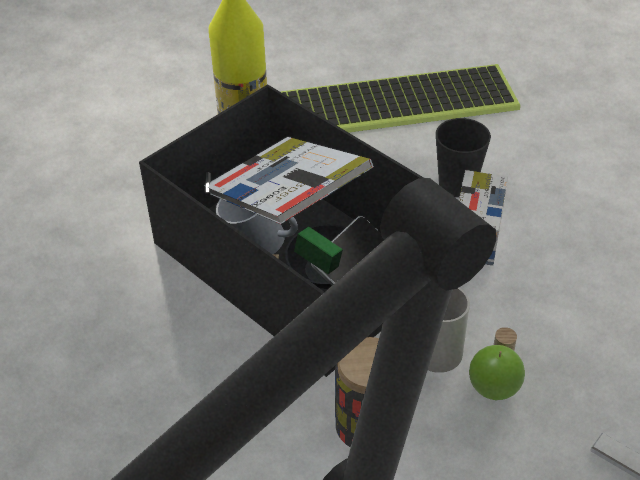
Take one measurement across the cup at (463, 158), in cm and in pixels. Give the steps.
Real size ~ 7.7 cm
Edges: (436, 149), (482, 164)
Size in pixels = sqrt((482 - 436)**2 + (164 - 149)**2) = 48 px
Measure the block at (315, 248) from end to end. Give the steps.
Real size ~ 6.8 cm
Edges: (297, 236), (338, 263)
Size in pixels = sqrt((338 - 297)**2 + (263 - 236)**2) = 49 px
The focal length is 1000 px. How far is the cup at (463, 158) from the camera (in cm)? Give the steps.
Depth = focal length * real size / size in pixels = 1000 * 7.7 / 48 = 160.4 cm
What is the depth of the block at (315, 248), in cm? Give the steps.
Depth = focal length * real size / size in pixels = 1000 * 6.8 / 49 = 138.8 cm
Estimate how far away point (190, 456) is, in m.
0.77
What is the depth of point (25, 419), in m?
1.34
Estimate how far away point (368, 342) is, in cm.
125.0
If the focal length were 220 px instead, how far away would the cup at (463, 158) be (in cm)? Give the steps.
Depth = focal length * real size / size in pixels = 220 * 7.7 / 48 = 35.3 cm
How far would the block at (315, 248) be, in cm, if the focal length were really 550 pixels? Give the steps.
Depth = focal length * real size / size in pixels = 550 * 6.8 / 49 = 76.3 cm
